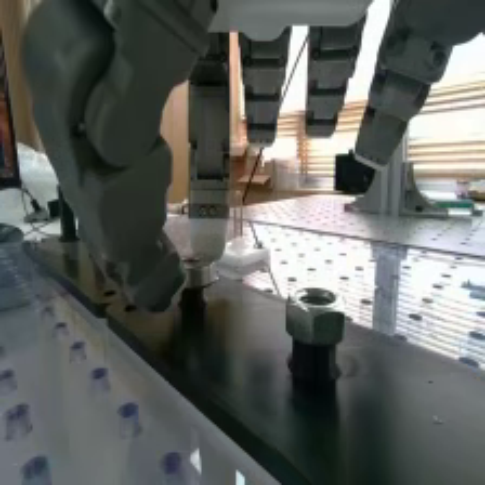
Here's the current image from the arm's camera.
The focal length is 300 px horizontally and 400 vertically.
[INFO] required jaw opening for the hex nut: 18 millimetres
[INFO] depth to the hex nut: 91 millimetres
[INFO] the bearing camera distance: 139 millimetres
